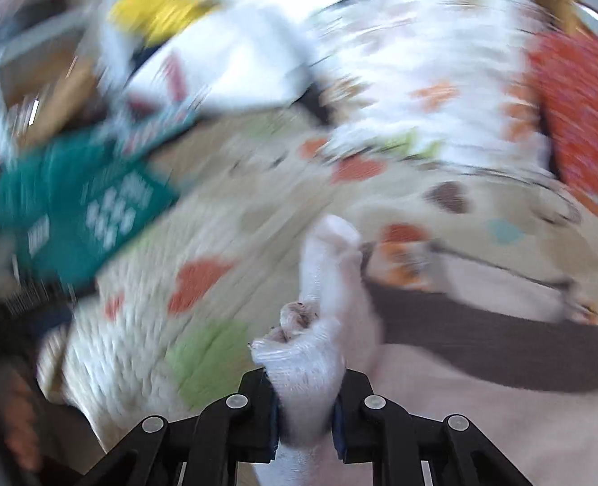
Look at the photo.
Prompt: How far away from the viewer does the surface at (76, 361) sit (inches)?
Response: Around 9.8 inches.

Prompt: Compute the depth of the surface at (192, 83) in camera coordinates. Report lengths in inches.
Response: Around 22.5 inches.

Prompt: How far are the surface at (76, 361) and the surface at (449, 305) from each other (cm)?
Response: Around 44.6 centimetres.

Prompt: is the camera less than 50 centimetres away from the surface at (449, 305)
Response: Yes.

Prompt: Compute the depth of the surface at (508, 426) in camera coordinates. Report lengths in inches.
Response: Around 4.9 inches.

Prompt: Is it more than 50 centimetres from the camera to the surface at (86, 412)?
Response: No.

